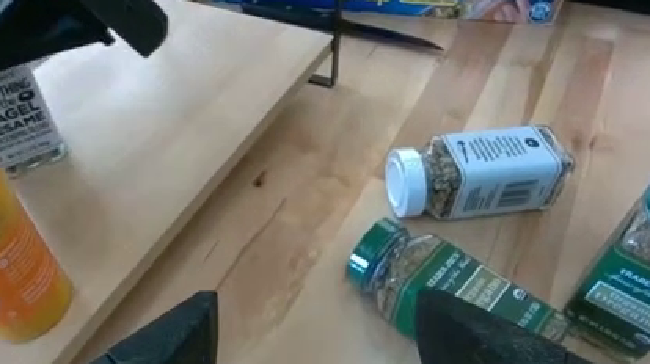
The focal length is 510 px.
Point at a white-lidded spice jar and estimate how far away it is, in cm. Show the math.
Position in the image: (484, 173)
Opposite edges: (385, 183), (574, 163)
Size in pixels = √((574 − 385)² + (183 − 163)²) = 190 px
Real size ≈ 11.6 cm
Distance from the camera = focal length × real size ÷ size in pixels = 510 × 11.6 ÷ 190 = 31.1 cm
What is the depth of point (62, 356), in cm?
24.5
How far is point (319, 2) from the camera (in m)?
0.523
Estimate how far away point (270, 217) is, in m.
0.350
